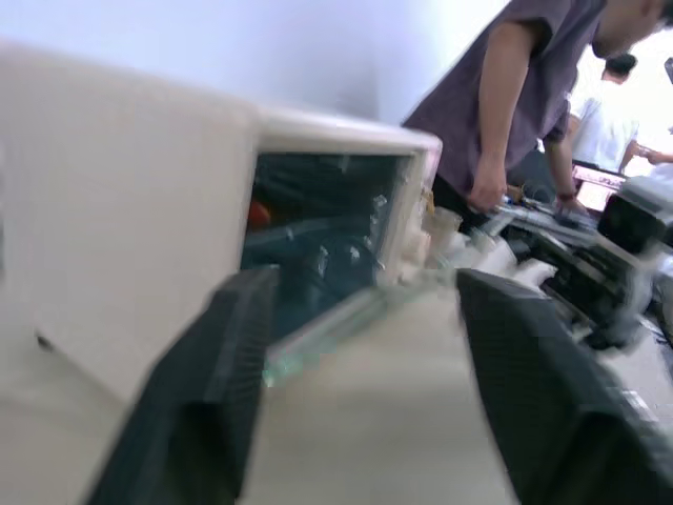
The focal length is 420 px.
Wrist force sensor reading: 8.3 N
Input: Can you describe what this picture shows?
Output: A slightly blurry view between two dark gripper fingers shows a white box-like object with an open front on a pale surface, with people and equipment in the background.
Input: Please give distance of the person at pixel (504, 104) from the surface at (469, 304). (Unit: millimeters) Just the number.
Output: 904
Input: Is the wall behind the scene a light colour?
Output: Yes, the wall is a pale bluish white.
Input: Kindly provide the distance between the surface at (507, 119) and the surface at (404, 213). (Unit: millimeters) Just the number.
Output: 577
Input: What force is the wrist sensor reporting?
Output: 8.3 N
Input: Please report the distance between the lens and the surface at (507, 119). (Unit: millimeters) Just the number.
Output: 880
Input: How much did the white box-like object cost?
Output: I can't tell its price from the photo.
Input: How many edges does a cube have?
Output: A cube has 12 edges.
